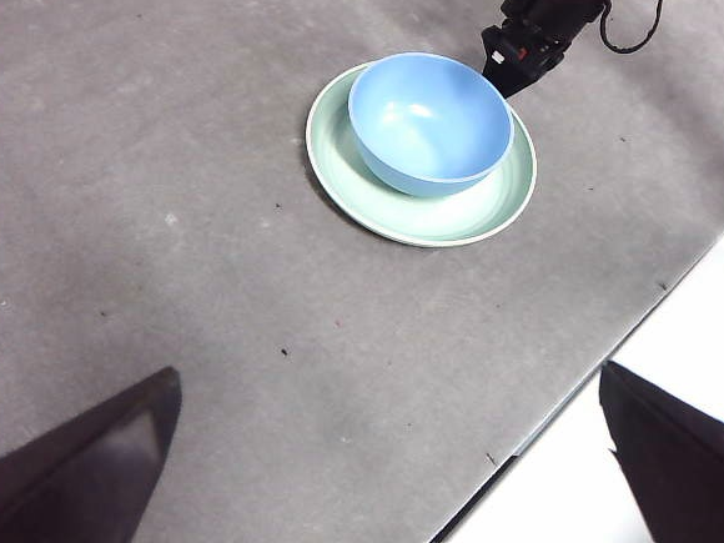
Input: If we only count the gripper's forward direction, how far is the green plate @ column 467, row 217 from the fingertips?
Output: Estimated 35.4 centimeters.
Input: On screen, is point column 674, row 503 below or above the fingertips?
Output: In the photo, point column 674, row 503 is below the fingertips.
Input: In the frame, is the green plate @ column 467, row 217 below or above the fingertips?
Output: In the frame, the green plate @ column 467, row 217 is above the fingertips.
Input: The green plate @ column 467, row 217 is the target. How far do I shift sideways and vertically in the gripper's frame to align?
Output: Move 6.3 centimeters to the right and 7.7 centimeters down.
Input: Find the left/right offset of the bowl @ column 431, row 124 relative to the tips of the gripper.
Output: About 3.4 centimeters to the right, I think.
